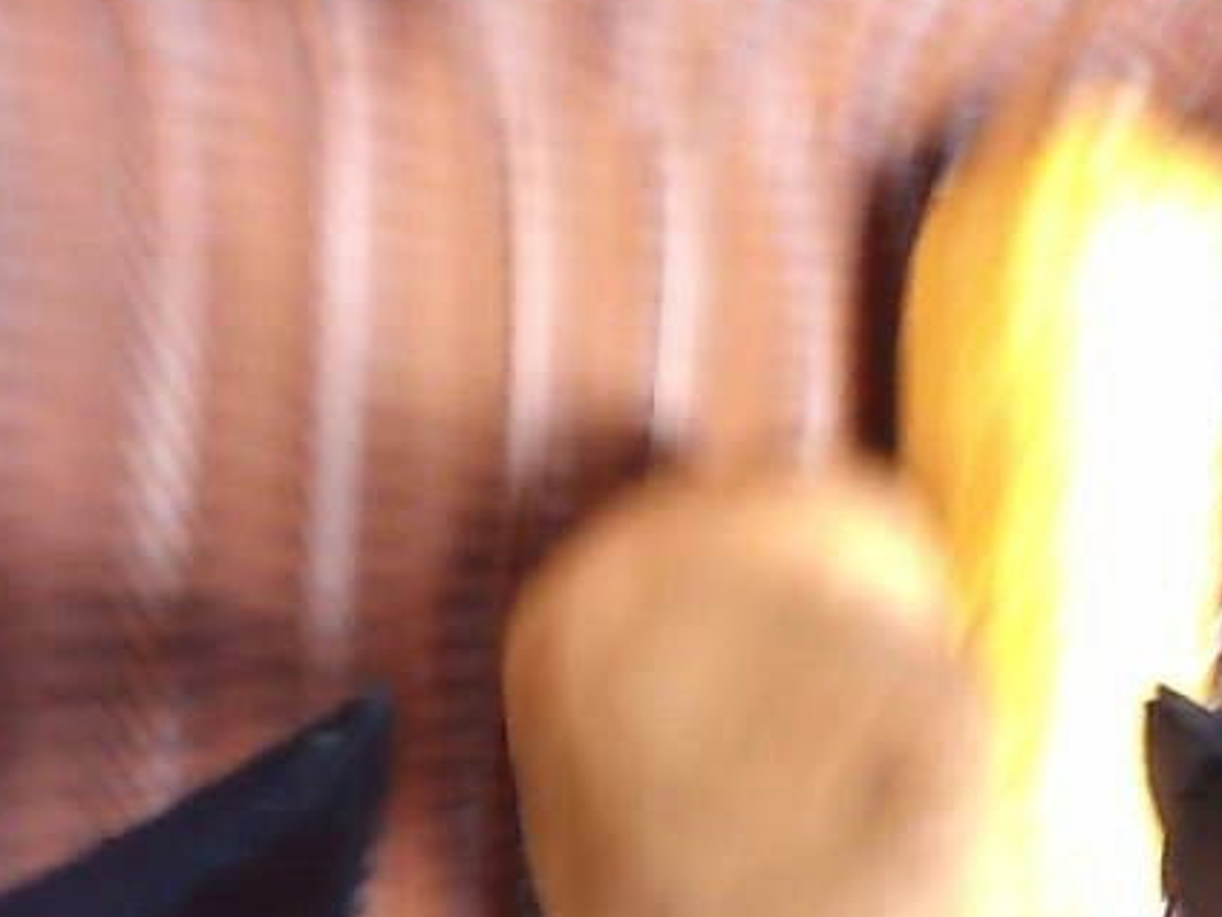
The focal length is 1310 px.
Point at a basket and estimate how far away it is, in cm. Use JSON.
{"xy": [295, 246], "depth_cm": 18.4}
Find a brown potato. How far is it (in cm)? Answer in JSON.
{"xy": [750, 725], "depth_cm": 16.3}
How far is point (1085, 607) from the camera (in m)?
0.199
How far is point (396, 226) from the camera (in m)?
0.189
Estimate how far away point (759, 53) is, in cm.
21.2
